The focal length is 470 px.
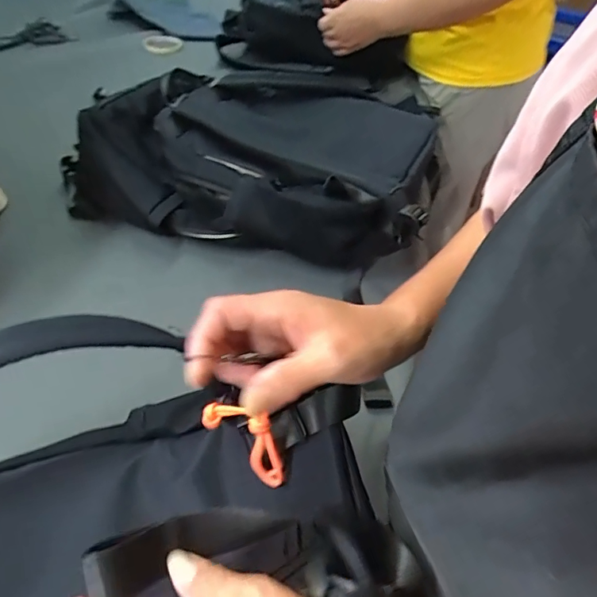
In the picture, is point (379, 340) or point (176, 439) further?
point (176, 439)

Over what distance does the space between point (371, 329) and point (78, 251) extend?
1.689 feet

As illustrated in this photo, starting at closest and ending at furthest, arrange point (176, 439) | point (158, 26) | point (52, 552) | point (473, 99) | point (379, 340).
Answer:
point (379, 340), point (52, 552), point (176, 439), point (473, 99), point (158, 26)

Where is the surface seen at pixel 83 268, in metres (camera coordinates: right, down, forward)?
(-0.289, -0.040, 0.629)

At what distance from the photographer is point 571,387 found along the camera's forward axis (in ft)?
0.460

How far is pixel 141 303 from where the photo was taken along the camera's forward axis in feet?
2.040

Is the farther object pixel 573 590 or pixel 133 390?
pixel 133 390

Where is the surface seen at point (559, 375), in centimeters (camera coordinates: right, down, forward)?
(8.1, 2.4, 14.5)

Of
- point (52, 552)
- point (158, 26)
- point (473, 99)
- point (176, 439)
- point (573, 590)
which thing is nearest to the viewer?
point (573, 590)

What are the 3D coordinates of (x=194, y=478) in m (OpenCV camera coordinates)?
(-0.076, 0.133, 0.345)

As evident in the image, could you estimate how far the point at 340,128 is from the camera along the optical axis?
67.2cm

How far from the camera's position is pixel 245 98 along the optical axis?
2.354 feet

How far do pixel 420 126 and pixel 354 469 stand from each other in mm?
508

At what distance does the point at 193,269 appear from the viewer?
62.0cm

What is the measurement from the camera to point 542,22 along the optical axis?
0.920 m

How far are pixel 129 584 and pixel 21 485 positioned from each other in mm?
192

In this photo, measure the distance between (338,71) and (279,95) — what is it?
309mm

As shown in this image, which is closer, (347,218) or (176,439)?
(176,439)

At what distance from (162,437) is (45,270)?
36.8cm

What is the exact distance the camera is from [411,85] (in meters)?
0.996

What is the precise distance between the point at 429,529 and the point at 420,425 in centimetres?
4.9

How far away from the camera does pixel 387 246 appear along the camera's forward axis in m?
0.551

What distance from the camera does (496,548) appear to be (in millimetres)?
174
